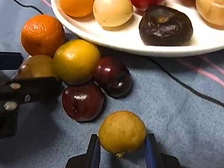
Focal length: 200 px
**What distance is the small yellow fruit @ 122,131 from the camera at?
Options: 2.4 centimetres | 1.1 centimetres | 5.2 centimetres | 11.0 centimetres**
11.0 centimetres

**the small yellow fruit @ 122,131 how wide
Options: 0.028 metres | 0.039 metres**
0.028 metres

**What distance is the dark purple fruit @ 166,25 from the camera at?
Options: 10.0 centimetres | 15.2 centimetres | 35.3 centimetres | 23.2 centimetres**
15.2 centimetres

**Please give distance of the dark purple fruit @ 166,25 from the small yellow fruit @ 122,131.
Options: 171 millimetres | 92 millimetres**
92 millimetres

